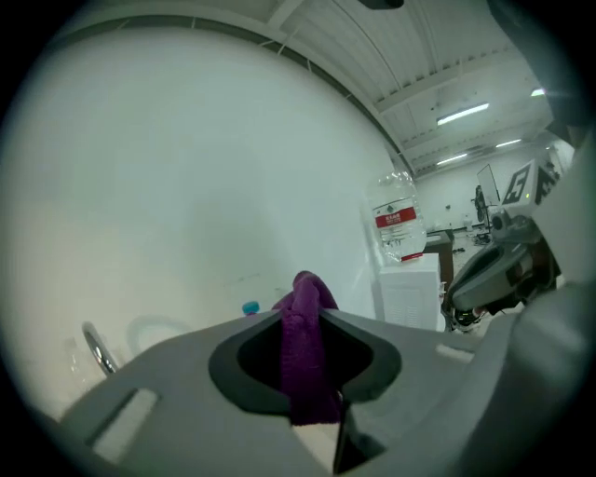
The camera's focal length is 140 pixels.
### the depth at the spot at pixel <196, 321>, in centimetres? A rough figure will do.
It's about 25 cm away.

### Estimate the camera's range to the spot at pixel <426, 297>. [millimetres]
That's 488 mm.

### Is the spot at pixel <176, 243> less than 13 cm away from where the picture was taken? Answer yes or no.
no

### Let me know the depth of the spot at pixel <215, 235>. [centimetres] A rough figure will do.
The camera is 31 cm from the spot at pixel <215, 235>.

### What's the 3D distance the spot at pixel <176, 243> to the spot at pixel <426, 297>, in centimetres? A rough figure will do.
Best guess: 92 cm.

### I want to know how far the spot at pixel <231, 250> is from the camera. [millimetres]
332 mm from the camera.

